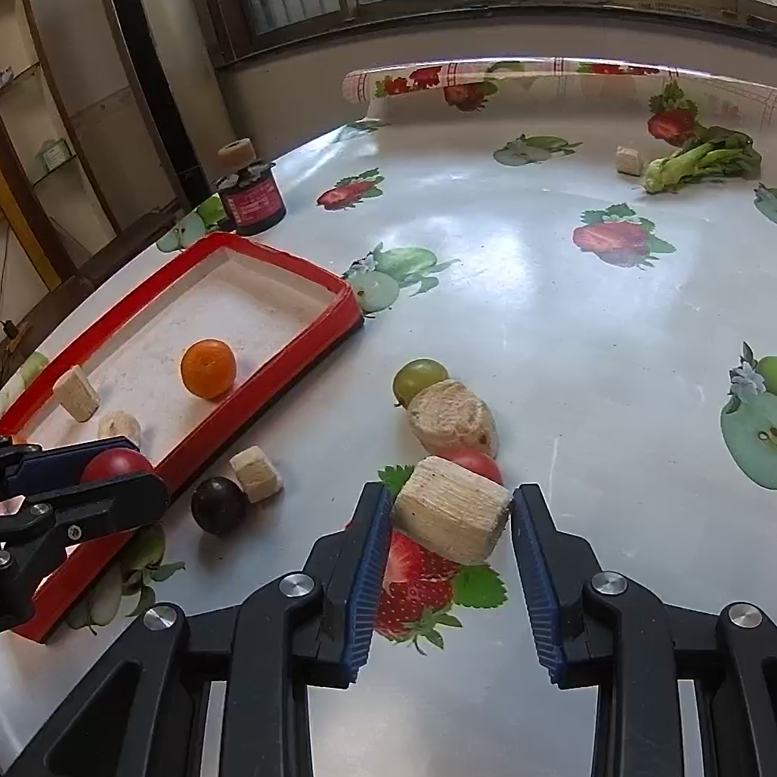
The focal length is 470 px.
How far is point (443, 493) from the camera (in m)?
0.117
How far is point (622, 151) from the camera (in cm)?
37.2
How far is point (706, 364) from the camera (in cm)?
22.4
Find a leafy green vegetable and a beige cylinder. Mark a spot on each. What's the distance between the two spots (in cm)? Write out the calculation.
Leafy green vegetable: at (700, 162), depth ≈ 34.9 cm
Beige cylinder: at (452, 518), depth ≈ 11.2 cm
Gap in the image plane ≈ 32.7 cm
Depth gap = 34.9 − 11.2 = 23.7 cm
Distance = √(gap in the image plane² + depth gap²) = √(32.7² + 23.7²) = 40.4 cm
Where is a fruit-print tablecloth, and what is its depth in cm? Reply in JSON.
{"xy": [587, 326], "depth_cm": 25.6}
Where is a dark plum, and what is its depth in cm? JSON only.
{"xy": [219, 504], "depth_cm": 19.0}
